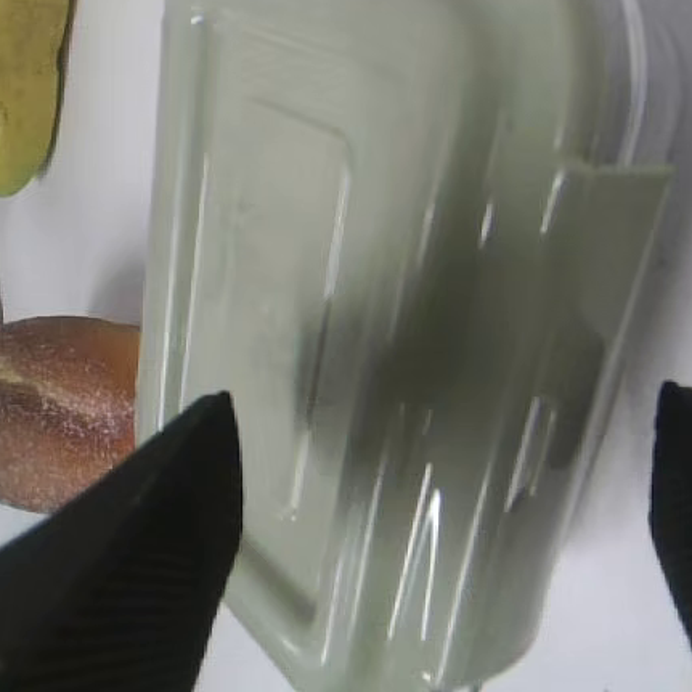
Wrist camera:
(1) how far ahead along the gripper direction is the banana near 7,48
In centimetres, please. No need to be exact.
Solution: around 20 cm
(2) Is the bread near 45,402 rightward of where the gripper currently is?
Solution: nope
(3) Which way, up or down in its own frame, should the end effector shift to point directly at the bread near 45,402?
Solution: down
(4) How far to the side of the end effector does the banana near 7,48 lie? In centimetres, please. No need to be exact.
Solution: left: 16 cm
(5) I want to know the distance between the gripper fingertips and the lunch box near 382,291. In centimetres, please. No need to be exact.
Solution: around 3 cm
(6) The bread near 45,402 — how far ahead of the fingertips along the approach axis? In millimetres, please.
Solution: around 106 mm
